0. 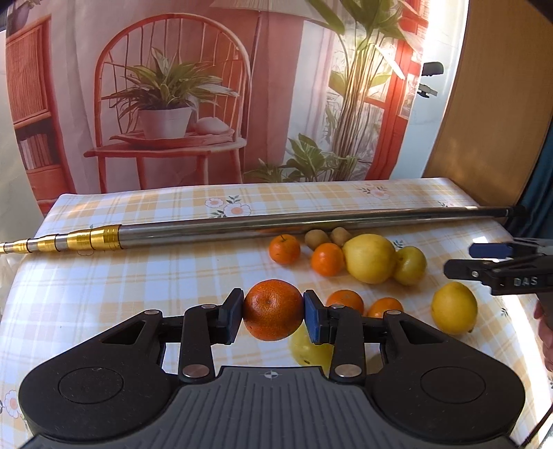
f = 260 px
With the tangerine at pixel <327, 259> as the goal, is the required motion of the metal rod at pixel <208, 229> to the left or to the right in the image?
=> right
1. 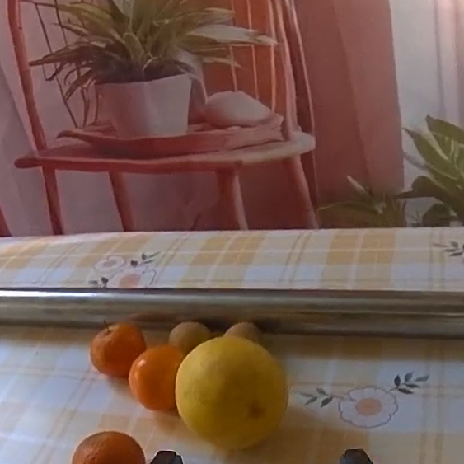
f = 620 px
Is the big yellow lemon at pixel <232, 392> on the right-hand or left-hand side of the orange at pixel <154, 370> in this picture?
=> right
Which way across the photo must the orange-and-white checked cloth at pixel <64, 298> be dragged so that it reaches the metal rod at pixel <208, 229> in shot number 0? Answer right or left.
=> right
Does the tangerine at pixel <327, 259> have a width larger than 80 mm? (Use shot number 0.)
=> No.
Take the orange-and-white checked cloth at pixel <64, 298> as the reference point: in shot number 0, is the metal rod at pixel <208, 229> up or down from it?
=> up
